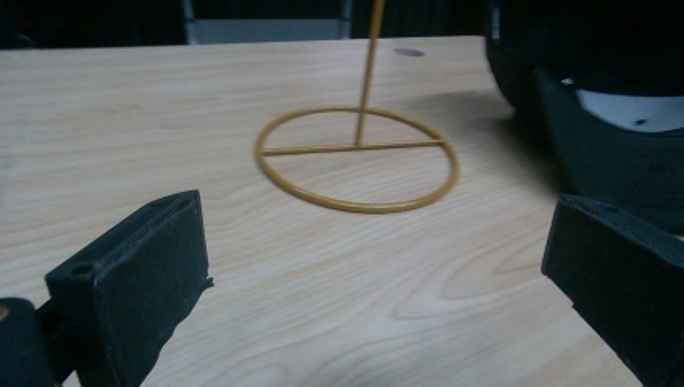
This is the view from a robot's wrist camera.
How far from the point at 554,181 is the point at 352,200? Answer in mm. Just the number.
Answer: 167
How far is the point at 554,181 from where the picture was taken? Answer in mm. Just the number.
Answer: 274
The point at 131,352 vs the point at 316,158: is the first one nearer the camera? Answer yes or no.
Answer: Yes
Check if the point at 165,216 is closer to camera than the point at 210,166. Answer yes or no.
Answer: Yes
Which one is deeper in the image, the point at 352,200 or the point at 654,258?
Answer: point at 352,200
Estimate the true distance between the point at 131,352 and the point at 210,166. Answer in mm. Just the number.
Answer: 202
